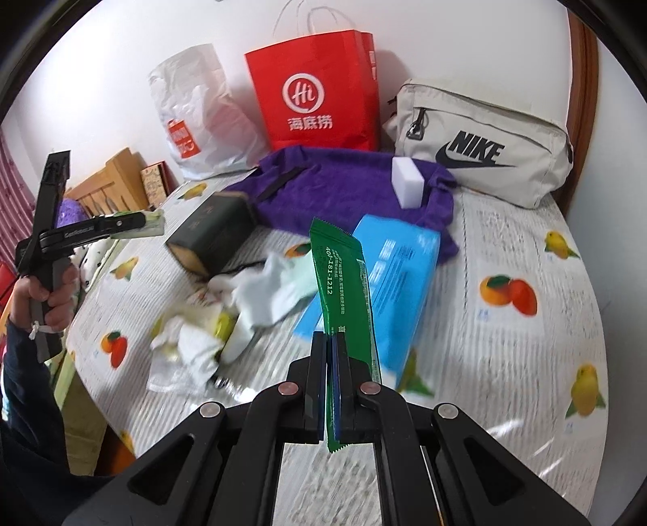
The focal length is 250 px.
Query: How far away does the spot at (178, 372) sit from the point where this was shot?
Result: Around 0.197 m
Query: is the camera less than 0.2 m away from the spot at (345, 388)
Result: Yes
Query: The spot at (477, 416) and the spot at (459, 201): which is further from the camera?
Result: The spot at (459, 201)
